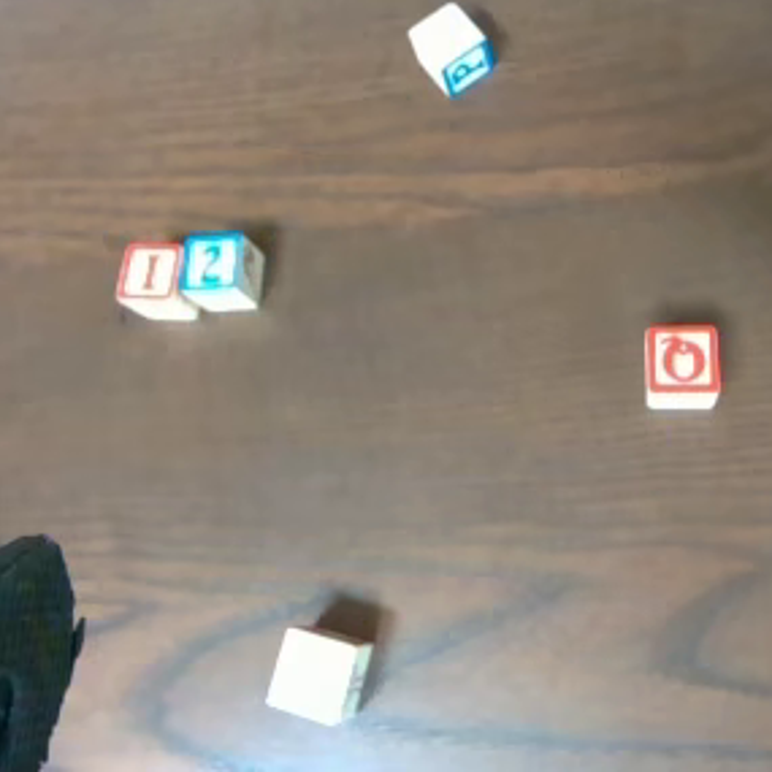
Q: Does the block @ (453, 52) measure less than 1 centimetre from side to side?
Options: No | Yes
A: No
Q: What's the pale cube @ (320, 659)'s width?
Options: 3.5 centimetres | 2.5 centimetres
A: 3.5 centimetres
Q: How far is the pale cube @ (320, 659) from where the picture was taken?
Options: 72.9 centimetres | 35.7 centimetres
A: 35.7 centimetres
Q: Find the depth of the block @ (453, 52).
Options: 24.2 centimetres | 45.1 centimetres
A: 45.1 centimetres
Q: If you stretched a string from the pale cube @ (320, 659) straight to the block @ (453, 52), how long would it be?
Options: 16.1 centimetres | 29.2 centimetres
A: 29.2 centimetres
